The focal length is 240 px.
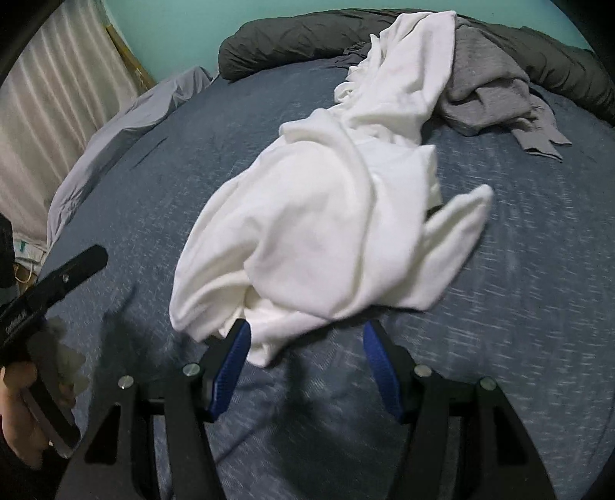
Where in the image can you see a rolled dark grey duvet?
[307,34]

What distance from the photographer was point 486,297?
0.121 m

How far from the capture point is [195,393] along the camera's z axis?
6.7 cm

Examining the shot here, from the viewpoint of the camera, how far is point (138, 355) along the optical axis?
0.557 ft

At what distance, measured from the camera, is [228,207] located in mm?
149

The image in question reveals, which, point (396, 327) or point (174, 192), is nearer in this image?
point (396, 327)

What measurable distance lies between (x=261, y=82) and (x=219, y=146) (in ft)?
1.327

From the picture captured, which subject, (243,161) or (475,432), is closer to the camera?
(475,432)

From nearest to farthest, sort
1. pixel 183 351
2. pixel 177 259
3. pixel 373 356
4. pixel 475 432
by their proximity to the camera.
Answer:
pixel 475 432 < pixel 373 356 < pixel 183 351 < pixel 177 259

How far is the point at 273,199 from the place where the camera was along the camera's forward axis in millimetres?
131

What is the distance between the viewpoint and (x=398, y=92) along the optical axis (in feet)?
0.650

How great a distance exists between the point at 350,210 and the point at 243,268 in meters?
0.070

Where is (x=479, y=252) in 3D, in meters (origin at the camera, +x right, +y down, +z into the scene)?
(0.125, -0.008, 0.138)

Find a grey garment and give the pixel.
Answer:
[491, 92]

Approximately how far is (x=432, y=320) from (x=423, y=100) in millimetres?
248

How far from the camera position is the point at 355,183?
0.127m

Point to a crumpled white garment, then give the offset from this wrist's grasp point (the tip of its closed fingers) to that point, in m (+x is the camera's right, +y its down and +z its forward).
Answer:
(327, 215), offset (0.010, -0.063, -0.003)

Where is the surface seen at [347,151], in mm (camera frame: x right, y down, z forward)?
(25, -70, 135)

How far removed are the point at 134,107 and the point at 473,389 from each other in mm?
1576

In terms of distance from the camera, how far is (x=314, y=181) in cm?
13.1
